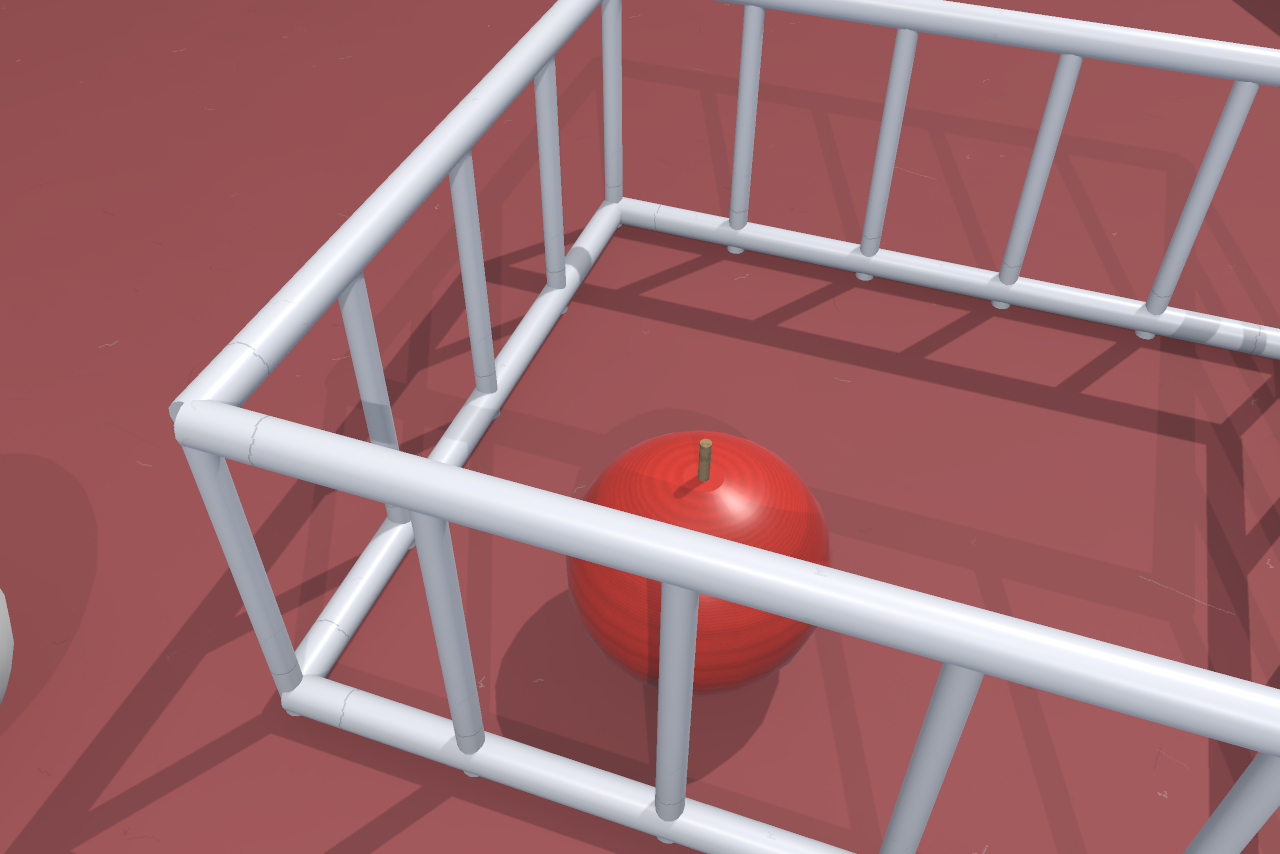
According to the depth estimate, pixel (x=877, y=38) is 510 mm from the camera.
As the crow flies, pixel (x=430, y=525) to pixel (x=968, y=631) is 88 mm.
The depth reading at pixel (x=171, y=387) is 340 mm.
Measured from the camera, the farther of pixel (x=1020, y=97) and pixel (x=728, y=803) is pixel (x=1020, y=97).
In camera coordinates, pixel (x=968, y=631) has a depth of 162 mm.
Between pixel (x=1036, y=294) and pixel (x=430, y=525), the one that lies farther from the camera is pixel (x=1036, y=294).
